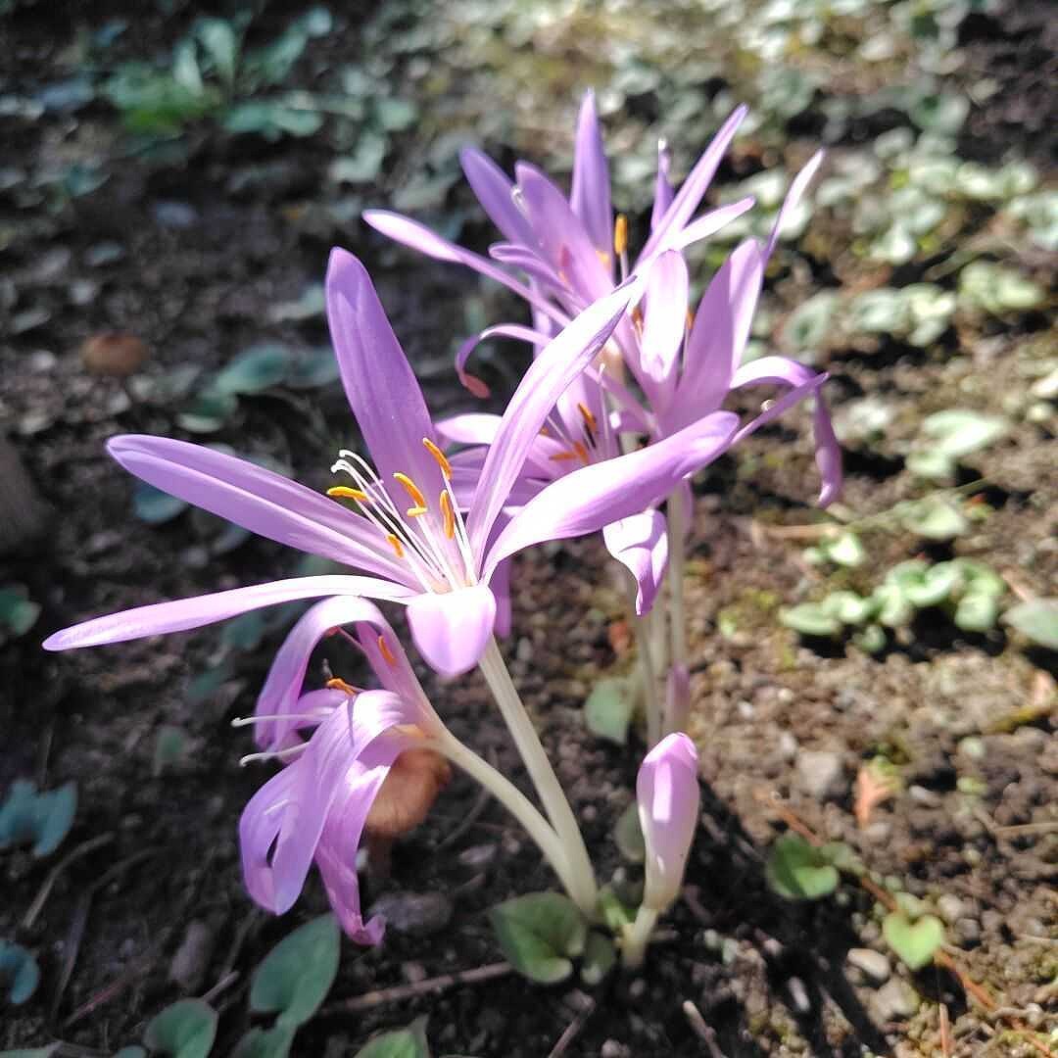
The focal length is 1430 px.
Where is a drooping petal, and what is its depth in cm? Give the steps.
Location: (218, 609)
Edge pixels: (47, 638), (411, 591)
Apparent span = √((411 − 47)² + (638 − 591)²) = 367 px
Real span ≈ 4.8 cm
Depth = focal length × real span ÷ apparent span = 1430 × 4.8 ÷ 367 = 18.7 cm
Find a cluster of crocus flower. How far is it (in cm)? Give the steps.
Location: (476, 515)
Edge pixels: (273, 909), (737, 116)
Apparent span = √((737 − 273)² + (909 − 116)²) = 919 px
Real span ≈ 13.4 cm
Depth = focal length × real span ÷ apparent span = 1430 × 13.4 ÷ 919 = 20.9 cm
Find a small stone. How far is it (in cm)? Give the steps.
Location: (413, 912)
Edge pixels: (370, 909), (451, 913)
Apparent span = √((451 − 370)² + (913 − 909)²) = 81 px
Real span ≈ 1.5 cm
Depth = focal length × real span ÷ apparent span = 1430 × 1.5 ÷ 81 = 26.5 cm
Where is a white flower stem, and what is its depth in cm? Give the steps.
Location: (542, 778)
Edge pixels: (489, 640), (595, 915)
Apparent span = √((595 − 489)² + (915 − 640)²) = 295 px
Real span ≈ 4.6 cm
Depth = focal length × real span ÷ apparent span = 1430 × 4.6 ÷ 295 = 22.3 cm
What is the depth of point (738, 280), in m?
0.22
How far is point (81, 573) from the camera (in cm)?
33.5
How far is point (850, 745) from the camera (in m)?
0.28
